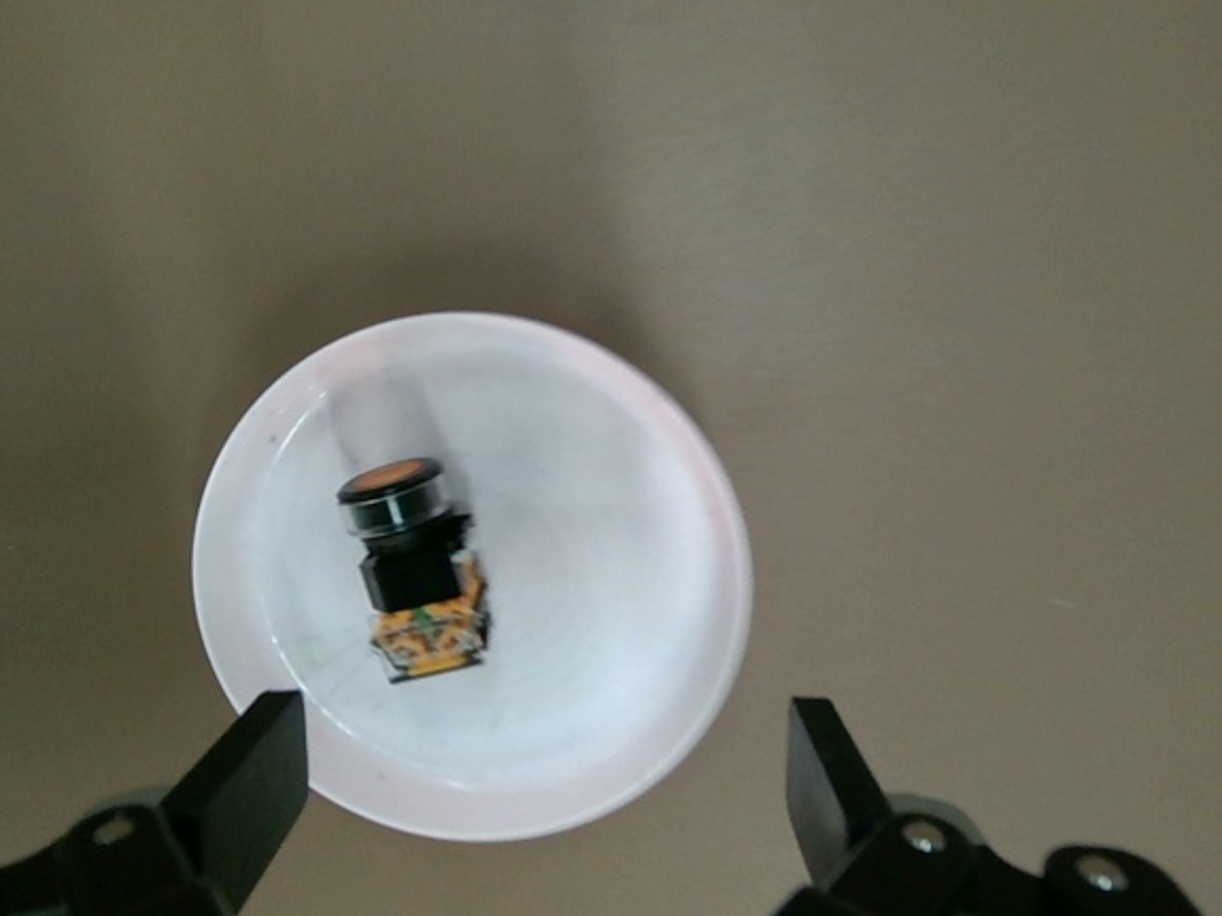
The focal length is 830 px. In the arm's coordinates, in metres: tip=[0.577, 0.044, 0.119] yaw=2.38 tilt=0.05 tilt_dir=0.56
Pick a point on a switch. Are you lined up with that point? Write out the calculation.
Switch: at (409, 564)
Where the gripper would land: (578, 532)
Error right in the picture ≈ -0.052 m
Error up in the picture ≈ -0.001 m
Picture right, in the arm's axes = (cos(yaw), sin(yaw)) = (cos(2.38), sin(2.38)) = (-0.724, 0.690)
Picture up, in the arm's axes = (-sin(yaw), cos(yaw)) = (-0.690, -0.724)
Move = error right × picture right + error up × picture up = -0.052 × (-0.724, 0.690) + (-0.001) × (-0.690, -0.724) = (0.038, -0.035) m
Goal = tip + move = (0.577, 0.044) + (0.038, -0.035) = (0.615, 0.009) m
Distance to move = √(0.038² + (-0.035)²) = 0.052 m
Lined up (within 0.02 m)? 0.052 ≥ 0.02, so no
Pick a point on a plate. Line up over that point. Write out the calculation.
Plate: at (583, 519)
Where the gripper would land: (578, 532)
Error right in the picture ≈ 0.002 m
Error up in the picture ≈ 0.004 m
Picture right, in the arm's axes = (cos(yaw), sin(yaw)) = (cos(2.38), sin(2.38)) = (-0.724, 0.690)
Picture up, in the arm's axes = (-sin(yaw), cos(yaw)) = (-0.690, -0.724)
Move = error right × picture right + error up × picture up = 0.002 × (-0.724, 0.690) + 0.004 × (-0.690, -0.724) = (-0.004, -0.002) m
Goal = tip + move = (0.577, 0.044) + (-0.004, -0.002) = (0.573, 0.042) m
Distance to move = √((-0.004)² + (-0.002)²) = 0.004 m
Lined up already (within 0.02 m)? 0.004 < 0.02, so yes
